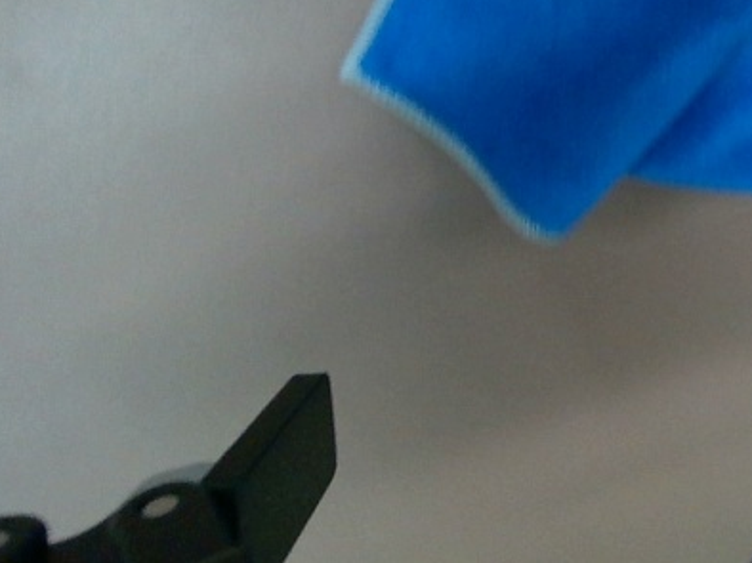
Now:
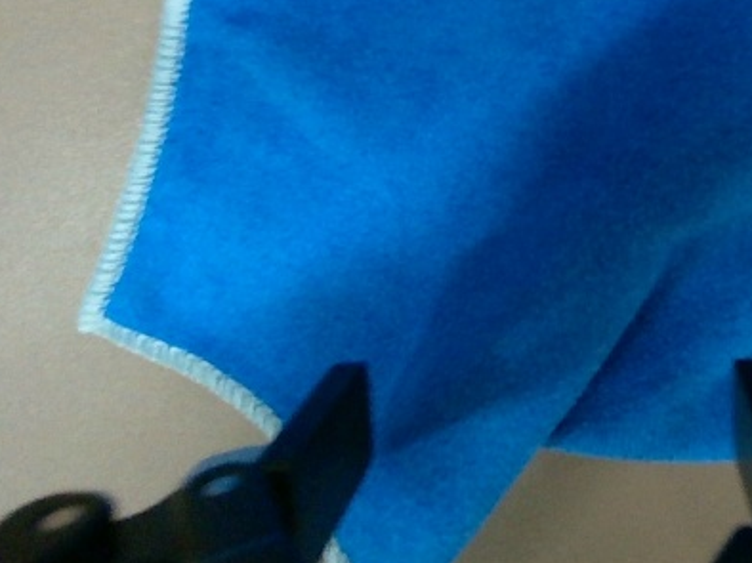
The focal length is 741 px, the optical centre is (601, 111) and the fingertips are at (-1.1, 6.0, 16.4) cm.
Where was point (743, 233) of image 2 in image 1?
out of view
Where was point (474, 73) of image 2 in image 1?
out of view
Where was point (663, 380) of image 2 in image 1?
[707, 135]
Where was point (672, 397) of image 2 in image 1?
[711, 147]
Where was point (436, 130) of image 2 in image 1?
out of view
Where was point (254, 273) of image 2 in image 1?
[455, 51]
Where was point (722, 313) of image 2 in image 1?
[748, 96]
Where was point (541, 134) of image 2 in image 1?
out of view
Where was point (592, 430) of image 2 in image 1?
[658, 164]
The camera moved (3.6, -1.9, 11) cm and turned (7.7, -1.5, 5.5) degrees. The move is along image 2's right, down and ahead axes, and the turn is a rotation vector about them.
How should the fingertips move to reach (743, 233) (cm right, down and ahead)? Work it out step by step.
Match in image 1: out of view, so can't triangulate
Depth by eye ≈ 16.6 cm
Right of the camera = (x - centre x) × depth / focal length = (743 - 601) × 16.6 / 741 = 3.2 cm
Down from the camera = (y - centre y) × depth / focal length = (233 - 111) × 16.6 / 741 = 2.7 cm
From the fingertips = (right, down, depth) - fingertips = (3.2, 2.7, 16.6) - (-1.1, 6.0, 16.4) = (4.3, -3.3, 0.2) cm
Is that point where the fingertips would close? no
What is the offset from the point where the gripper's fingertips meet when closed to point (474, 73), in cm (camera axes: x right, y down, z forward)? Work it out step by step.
Match in image 1: out of view, so can't triangulate
Depth by eye ≈ 16.0 cm
Right of the camera = (x - centre x) × depth / focal length = (474 - 601) × 16.0 / 741 = -2.7 cm
Down from the camera = (y - centre y) × depth / focal length = (73 - 111) × 16.0 / 741 = -0.8 cm
From the fingertips = (right, down, depth) - fingertips = (-2.7, -0.8, 16.0) - (-1.1, 6.0, 16.4) = (-1.6, -6.8, -0.4) cm
Is that point where the fingertips would close? no
